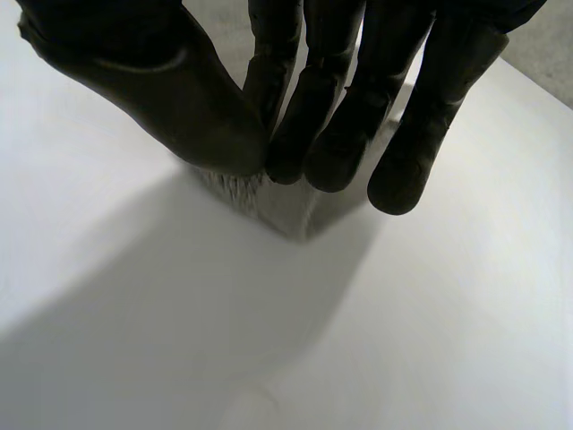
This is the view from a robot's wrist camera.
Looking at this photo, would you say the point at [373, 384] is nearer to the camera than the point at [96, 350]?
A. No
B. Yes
A. No

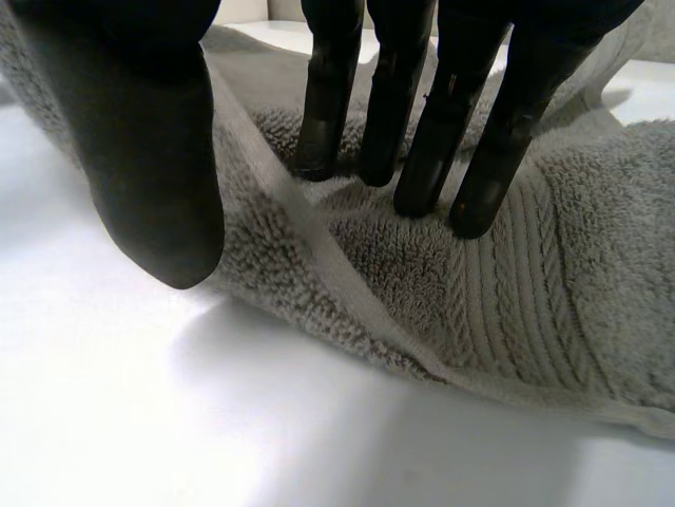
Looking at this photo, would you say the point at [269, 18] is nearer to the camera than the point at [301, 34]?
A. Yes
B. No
B. No

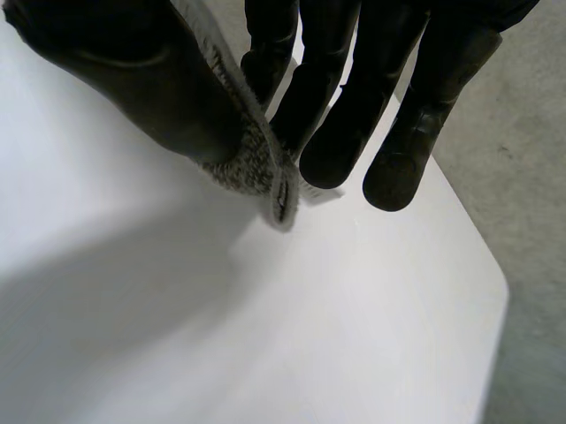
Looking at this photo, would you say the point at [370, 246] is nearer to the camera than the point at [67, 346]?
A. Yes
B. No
B. No

